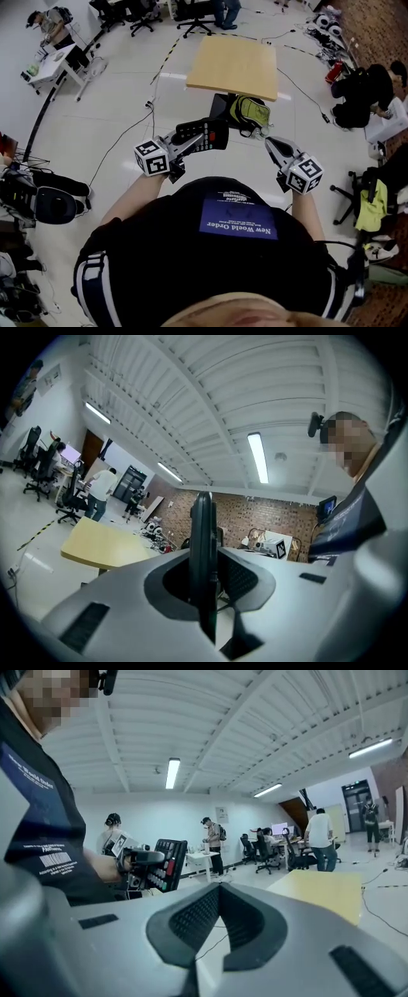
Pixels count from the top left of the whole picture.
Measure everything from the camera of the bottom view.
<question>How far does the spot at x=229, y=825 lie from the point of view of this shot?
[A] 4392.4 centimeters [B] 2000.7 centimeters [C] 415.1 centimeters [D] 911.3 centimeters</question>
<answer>C</answer>
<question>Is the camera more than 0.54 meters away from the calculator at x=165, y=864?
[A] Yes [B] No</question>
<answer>B</answer>
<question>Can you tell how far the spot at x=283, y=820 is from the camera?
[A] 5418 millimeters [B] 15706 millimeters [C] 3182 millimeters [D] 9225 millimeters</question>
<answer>A</answer>
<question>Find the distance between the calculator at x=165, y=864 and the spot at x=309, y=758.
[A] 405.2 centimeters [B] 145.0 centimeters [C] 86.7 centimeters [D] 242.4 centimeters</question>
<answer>A</answer>
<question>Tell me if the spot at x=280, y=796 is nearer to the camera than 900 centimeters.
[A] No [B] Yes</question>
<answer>B</answer>
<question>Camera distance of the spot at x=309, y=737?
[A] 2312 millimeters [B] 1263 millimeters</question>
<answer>B</answer>
